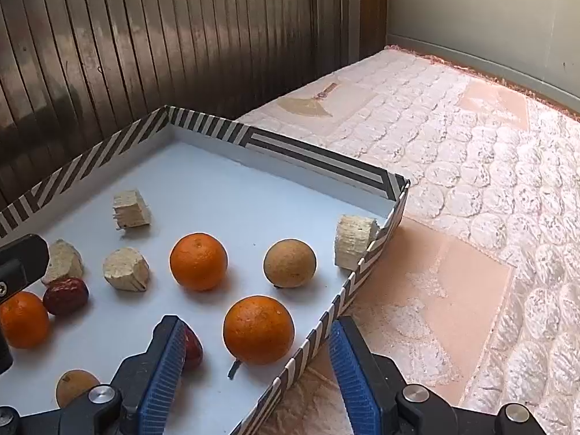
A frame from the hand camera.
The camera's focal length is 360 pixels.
Question: Suppose the orange at (199, 259) gets flicked horizontally so it crosses the whole picture before leaving. Does it go right or left?
Answer: right

Question: Poking the orange at (199, 259) so it drifts away from the round tan fruit at (289, 264): right or left side, as the camera sees it?
Answer: right

